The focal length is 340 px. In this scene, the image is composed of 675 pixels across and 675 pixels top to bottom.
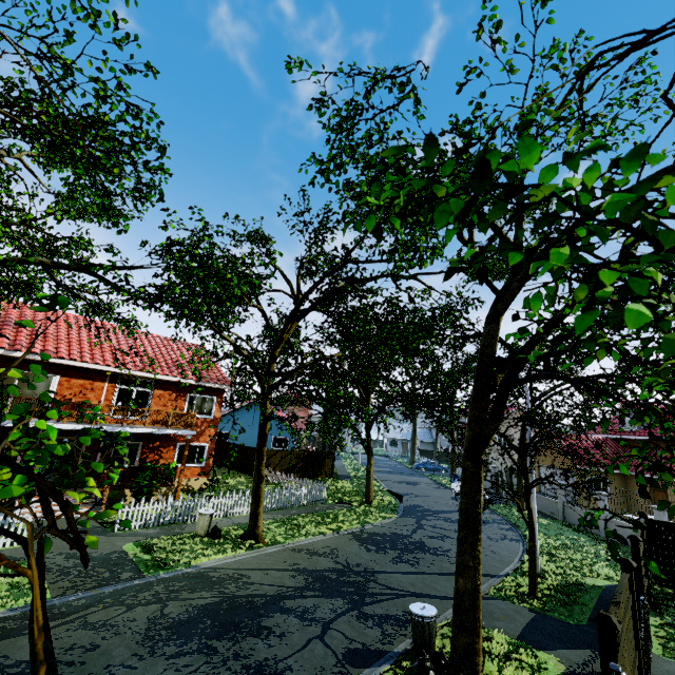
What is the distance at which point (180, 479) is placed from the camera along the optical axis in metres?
17.8

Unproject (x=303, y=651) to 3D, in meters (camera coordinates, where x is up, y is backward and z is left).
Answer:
(-7.19, -7.74, 0.79)

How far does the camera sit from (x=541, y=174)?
88cm

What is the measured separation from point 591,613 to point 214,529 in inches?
528

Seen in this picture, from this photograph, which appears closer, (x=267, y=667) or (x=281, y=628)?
(x=267, y=667)

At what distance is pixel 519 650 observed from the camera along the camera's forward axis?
838cm

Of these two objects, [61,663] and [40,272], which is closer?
[61,663]

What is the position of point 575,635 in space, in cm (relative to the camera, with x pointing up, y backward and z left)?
(-817, -925, -652)

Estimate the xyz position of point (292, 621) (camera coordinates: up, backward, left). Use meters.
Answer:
(-7.43, -8.83, 1.17)

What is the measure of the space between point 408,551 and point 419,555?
54 centimetres

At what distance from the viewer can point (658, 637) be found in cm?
954

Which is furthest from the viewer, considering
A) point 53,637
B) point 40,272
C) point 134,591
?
point 40,272

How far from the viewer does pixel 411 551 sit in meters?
14.9

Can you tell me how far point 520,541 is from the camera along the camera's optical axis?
18.1m

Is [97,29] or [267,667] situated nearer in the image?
[97,29]

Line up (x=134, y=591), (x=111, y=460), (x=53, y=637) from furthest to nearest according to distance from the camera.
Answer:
(x=134, y=591) → (x=53, y=637) → (x=111, y=460)

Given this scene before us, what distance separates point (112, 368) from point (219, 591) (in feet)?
42.9

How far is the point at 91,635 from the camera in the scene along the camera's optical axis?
7.57 m

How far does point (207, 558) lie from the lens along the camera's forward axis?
11969 mm

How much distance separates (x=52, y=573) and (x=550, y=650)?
13.8 meters

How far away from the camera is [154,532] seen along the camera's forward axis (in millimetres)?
13867

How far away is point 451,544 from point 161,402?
1763 centimetres

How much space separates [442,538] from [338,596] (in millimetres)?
8947
